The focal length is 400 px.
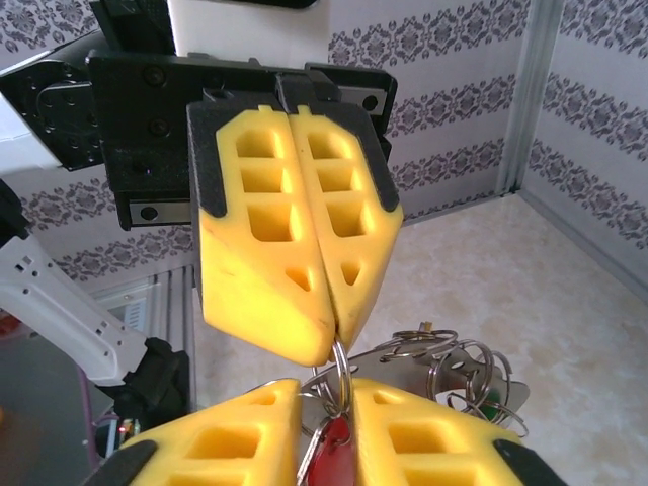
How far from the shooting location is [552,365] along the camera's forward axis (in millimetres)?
562

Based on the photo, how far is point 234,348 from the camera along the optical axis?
658 millimetres

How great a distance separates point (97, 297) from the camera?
0.778m

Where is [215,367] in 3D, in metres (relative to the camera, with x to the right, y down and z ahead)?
(-0.175, 0.192, 0.637)

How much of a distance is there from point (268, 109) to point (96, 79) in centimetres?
4.9

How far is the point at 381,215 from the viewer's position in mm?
100

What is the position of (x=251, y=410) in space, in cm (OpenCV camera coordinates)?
(-1.4, 3.0, 7.4)

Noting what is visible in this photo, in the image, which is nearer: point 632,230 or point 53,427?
point 53,427

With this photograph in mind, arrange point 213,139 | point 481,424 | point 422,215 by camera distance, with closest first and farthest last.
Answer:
1. point 481,424
2. point 213,139
3. point 422,215

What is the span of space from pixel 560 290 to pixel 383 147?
63.4 cm

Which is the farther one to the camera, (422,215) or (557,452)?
(422,215)

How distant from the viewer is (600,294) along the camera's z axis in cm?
63.8

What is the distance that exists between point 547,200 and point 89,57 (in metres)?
0.895

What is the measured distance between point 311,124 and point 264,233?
0.036 metres

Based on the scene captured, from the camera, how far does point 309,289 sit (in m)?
0.086

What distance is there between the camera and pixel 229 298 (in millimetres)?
92

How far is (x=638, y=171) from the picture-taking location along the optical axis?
0.618 meters
